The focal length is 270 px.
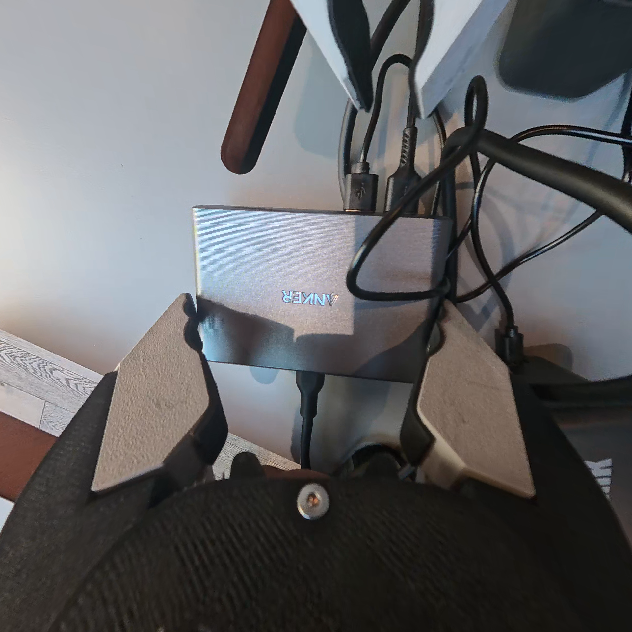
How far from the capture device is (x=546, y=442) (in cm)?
6.4

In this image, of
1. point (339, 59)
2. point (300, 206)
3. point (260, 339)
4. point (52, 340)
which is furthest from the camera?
point (52, 340)

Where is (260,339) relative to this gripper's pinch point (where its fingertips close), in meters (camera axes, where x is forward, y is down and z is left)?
(-0.027, 0.026, 0.026)

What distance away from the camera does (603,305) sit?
147mm

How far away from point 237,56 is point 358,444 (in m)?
0.23

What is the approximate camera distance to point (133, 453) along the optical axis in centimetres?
6.1

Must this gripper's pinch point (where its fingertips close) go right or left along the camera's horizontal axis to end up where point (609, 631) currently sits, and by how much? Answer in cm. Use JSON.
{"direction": "right", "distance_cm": 4.4}

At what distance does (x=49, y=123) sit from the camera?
0.14 m

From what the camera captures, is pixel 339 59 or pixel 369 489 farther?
pixel 339 59

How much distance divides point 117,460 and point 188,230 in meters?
0.13

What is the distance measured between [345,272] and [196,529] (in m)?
0.09

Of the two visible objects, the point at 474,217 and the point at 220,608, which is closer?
the point at 220,608

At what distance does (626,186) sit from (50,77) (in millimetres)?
240

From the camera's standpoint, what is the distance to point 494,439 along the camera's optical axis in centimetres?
6.4

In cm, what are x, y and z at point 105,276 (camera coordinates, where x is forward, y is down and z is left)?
(16.2, -2.4, 12.9)

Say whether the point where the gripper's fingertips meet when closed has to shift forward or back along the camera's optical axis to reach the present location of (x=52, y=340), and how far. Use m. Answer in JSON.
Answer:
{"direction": "forward", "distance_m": 0.022}

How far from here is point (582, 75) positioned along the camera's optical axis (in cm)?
10.9

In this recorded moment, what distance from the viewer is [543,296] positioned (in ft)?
0.49

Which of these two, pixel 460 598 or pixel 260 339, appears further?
pixel 260 339

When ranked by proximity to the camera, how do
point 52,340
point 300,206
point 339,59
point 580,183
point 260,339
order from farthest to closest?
point 52,340 > point 300,206 > point 260,339 > point 339,59 > point 580,183

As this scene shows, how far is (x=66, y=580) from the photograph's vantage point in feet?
0.14

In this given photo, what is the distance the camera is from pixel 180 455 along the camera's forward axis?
61 mm

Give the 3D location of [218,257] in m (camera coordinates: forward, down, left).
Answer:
(0.119, -0.026, 0.044)

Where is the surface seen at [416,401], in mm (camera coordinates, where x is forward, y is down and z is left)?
(74, 24, -28)

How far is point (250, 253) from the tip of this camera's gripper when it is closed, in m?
0.05

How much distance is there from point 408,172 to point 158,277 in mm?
148

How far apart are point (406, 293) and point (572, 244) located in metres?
0.11
